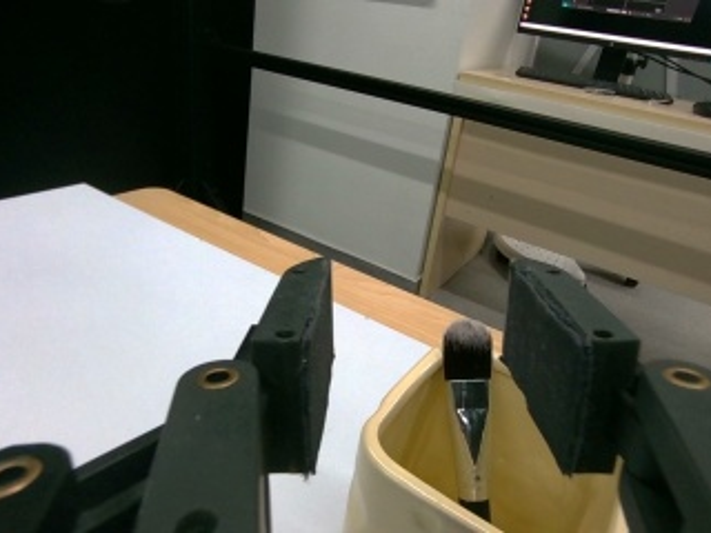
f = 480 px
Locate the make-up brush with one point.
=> (467, 416)
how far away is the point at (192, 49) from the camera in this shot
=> 1.4 metres
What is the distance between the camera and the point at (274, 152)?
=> 1.8 metres
